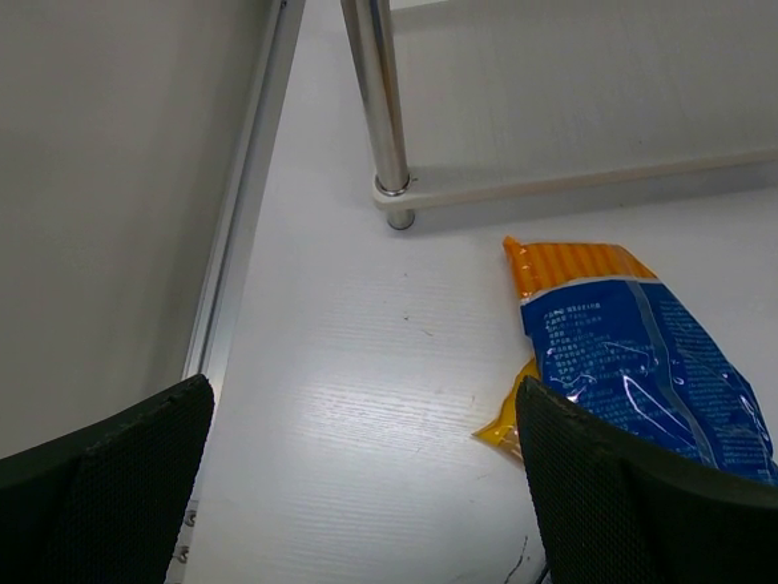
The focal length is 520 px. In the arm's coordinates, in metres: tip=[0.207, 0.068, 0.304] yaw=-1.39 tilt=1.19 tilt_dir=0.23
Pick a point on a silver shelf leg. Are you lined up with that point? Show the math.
Silver shelf leg: at (395, 169)
Where the gripper would land if it went straight down: (413, 452)
Error right in the picture ≈ -0.007 m
Error up in the picture ≈ 0.203 m
Picture right, in the arm's axes = (cos(yaw), sin(yaw)) = (cos(-1.39), sin(-1.39)) = (0.180, -0.984)
Picture up, in the arm's axes = (-sin(yaw), cos(yaw)) = (0.984, 0.180)
Move = error right * picture right + error up * picture up = -0.007 * (0.180, -0.984) + 0.203 * (0.984, 0.180) = (0.198, 0.043) m
New position = tip + move = (0.207, 0.068) + (0.198, 0.043) = (0.405, 0.111) m
Distance to move = sqrt(0.198^2 + 0.043^2) = 0.203 m
Lined up (within 0.02 m)? 0.203 >= 0.02, so no
